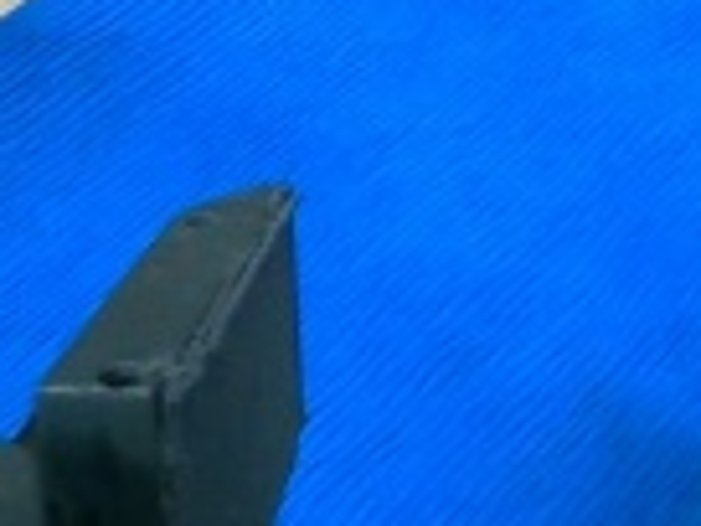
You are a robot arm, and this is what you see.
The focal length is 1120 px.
Operator: Tell me the distance from the viewpoint to point x=177, y=507. A rough figure will do.
Robot: Point x=177, y=507 sits about 7 cm away.
Operator: Any idea how far point x=538, y=322 is from point x=512, y=152? A rough figure will do.
Robot: The distance is about 3 cm.
Operator: how far apart point x=384, y=492 and point x=177, y=507
A rough figure will do.
Robot: I get 8 cm.
Operator: Give me the depth of point x=79, y=18. A rough figure will do.
Robot: The depth is 20 cm.
